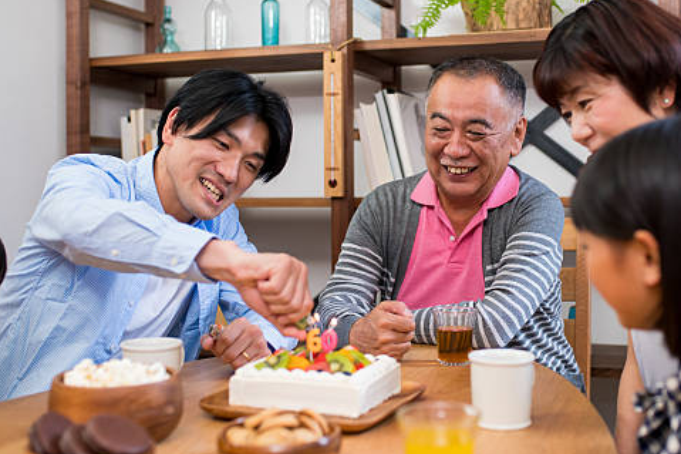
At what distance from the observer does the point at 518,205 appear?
2.07 m

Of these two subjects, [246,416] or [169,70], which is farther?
[169,70]

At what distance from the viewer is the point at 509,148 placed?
2.13 m

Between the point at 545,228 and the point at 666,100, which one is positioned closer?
the point at 666,100

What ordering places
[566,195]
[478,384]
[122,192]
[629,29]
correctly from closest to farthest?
[478,384] < [629,29] < [122,192] < [566,195]

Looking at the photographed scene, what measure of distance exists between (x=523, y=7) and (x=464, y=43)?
23 cm

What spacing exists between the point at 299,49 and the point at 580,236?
208 centimetres

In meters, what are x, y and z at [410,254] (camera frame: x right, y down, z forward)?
(0.19, 0.07, 2.15)

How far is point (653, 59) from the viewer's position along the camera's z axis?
1.40 metres

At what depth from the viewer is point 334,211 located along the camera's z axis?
288 cm

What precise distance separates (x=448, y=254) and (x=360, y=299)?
0.91 ft

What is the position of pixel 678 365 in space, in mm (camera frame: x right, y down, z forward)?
(416, 169, 944)

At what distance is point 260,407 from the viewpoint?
1183 millimetres

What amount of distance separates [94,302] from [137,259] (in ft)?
1.12

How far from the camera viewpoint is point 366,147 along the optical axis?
2.90 m

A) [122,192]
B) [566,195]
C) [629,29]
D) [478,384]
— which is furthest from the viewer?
[566,195]

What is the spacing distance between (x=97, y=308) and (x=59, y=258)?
0.13 m

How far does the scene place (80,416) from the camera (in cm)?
100

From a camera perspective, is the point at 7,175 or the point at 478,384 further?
the point at 7,175

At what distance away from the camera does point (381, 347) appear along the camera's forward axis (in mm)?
1647

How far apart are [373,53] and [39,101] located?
133cm

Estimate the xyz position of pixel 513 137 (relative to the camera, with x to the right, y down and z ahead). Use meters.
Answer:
(0.48, -0.25, 2.15)

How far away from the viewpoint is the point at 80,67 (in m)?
3.15
